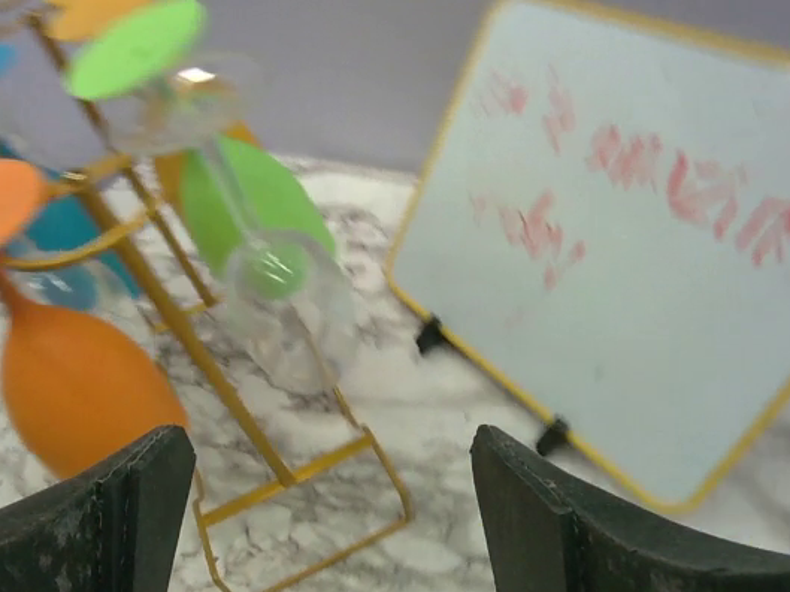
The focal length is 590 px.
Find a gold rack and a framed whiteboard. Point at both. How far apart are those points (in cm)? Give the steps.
Gold rack: at (79, 183), depth ≈ 23.4 cm
Framed whiteboard: at (610, 238), depth ≈ 42.3 cm
Difference in the image plane ≈ 29.8 cm
Depth difference = 42.3 - 23.4 = 18.9 cm
Distance = sqrt(difference in the image plane^2 + depth difference^2) = sqrt(29.8^2 + 18.9^2) = 35.3 cm
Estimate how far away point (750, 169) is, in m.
0.354
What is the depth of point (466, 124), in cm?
51.4
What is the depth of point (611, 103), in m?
0.417
